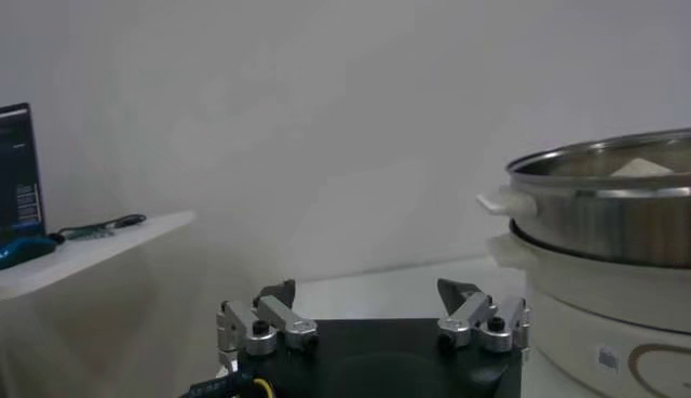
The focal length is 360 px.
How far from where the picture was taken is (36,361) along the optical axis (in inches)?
36.74

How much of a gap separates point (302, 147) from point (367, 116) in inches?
5.82

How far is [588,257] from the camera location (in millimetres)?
311

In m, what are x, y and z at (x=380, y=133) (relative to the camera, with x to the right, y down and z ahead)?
(0.064, -0.138, 0.715)

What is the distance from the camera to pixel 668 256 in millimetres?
265

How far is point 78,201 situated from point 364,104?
0.698 meters

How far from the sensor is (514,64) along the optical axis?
66.2cm

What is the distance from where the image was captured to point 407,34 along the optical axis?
0.672 m

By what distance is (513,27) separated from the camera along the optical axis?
0.650m

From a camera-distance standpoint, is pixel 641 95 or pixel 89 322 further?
pixel 89 322

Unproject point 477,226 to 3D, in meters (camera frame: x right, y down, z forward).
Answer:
(0.266, 0.050, 0.732)

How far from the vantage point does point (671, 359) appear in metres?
0.283

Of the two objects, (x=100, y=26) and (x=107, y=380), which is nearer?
(x=100, y=26)

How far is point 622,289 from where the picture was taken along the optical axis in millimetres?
296

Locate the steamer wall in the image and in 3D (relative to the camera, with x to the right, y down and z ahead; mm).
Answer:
(605, 216), at (211, 12, 290)

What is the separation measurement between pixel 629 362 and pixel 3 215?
0.943 metres

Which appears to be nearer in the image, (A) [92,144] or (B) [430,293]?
(B) [430,293]

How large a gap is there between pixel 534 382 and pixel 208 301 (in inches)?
27.70
